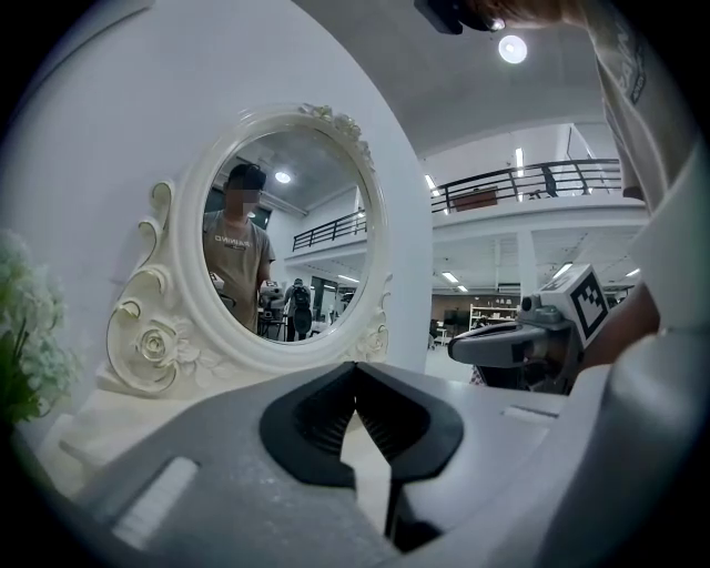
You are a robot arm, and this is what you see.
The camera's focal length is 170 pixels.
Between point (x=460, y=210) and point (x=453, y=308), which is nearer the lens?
Point (x=460, y=210).

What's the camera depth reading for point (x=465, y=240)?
Around 2.78 meters.

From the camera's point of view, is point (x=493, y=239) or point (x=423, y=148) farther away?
Point (x=423, y=148).

